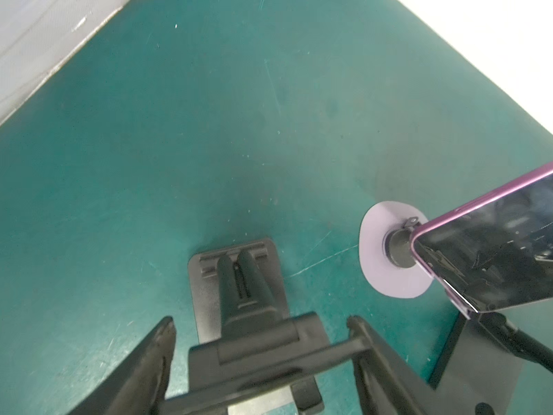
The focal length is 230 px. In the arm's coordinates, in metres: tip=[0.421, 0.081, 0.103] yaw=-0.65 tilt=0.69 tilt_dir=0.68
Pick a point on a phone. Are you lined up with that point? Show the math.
Phone: pixel (507, 251)
Where the gripper would land if lowered vertically: (258, 334)
Offset right in the picture ≈ 0.146 m
Offset up in the picture ≈ 0.029 m
Picture right, in the arm's axes = (cos(yaw), sin(yaw)) = (cos(-0.65), sin(-0.65)) = (0.796, -0.605)
Picture up, in the arm's axes = (-sin(yaw), cos(yaw)) = (0.605, 0.796)
Move = offset right · picture right + offset up · picture up = 0.146 · (0.796, -0.605) + 0.029 · (0.605, 0.796) = (0.134, -0.065) m
New position = tip + move = (0.421, 0.081) + (0.134, -0.065) = (0.555, 0.016) m
Distance to move = √(0.134² + (-0.065)²) = 0.149 m
Lined up (within 0.02 m)? 0.149 ≥ 0.02, so no
